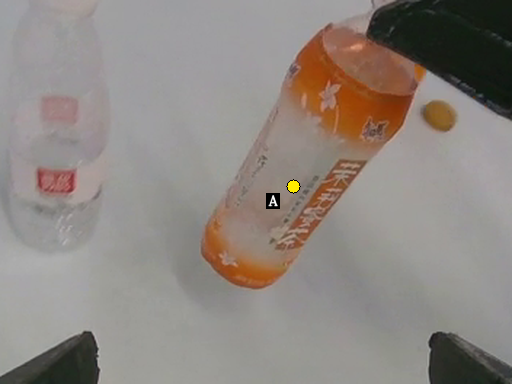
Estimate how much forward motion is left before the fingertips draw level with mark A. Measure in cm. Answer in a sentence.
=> Mark A lies ahead of the gripper tips, along the gripper axis, by 16.6 cm.
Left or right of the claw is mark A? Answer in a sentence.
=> To reach mark A, the hand has to go right.
